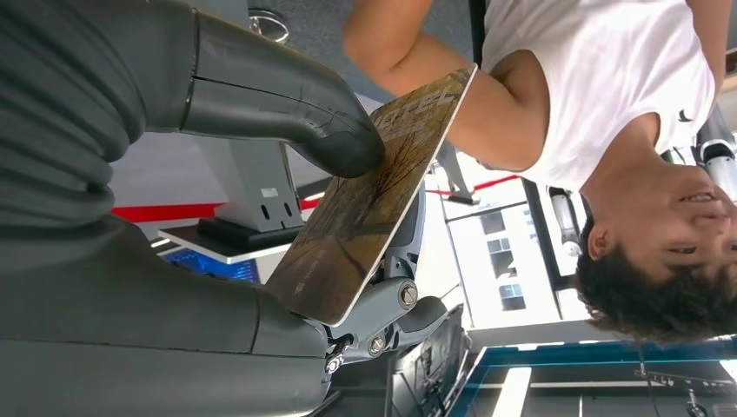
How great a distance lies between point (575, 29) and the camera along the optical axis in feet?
1.765

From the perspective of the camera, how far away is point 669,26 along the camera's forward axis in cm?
56.7

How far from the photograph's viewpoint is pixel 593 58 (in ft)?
1.783

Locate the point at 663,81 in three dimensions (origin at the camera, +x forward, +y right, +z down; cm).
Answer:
(56.9, 45.5, -20.3)

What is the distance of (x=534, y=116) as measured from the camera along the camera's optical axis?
1.801 feet

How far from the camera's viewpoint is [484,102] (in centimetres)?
51.9

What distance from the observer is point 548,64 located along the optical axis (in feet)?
1.779

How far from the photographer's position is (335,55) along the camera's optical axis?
222.0 centimetres

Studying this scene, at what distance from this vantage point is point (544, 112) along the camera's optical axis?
549 mm

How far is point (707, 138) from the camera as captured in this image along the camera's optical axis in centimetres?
137.4
